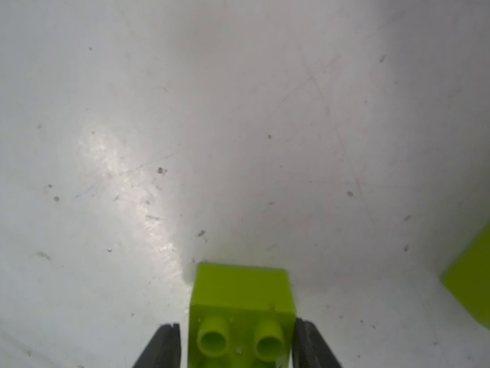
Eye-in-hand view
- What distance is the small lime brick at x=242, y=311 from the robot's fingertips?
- 1.3 cm
